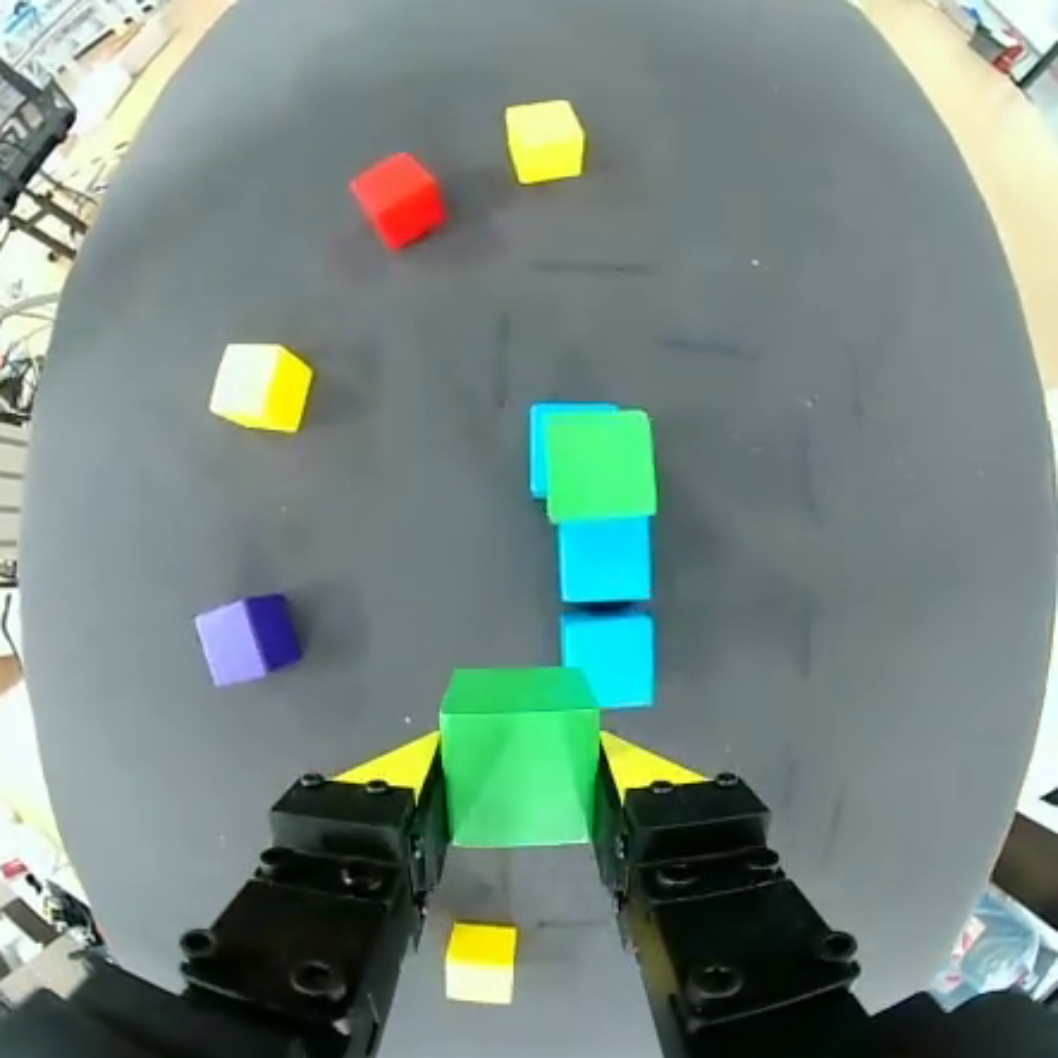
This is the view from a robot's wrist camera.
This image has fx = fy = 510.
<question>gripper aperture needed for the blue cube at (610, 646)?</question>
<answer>3.0cm</answer>
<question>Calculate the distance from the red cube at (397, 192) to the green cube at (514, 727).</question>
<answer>21.0cm</answer>
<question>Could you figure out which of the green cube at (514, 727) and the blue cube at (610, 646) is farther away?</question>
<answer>the blue cube</answer>
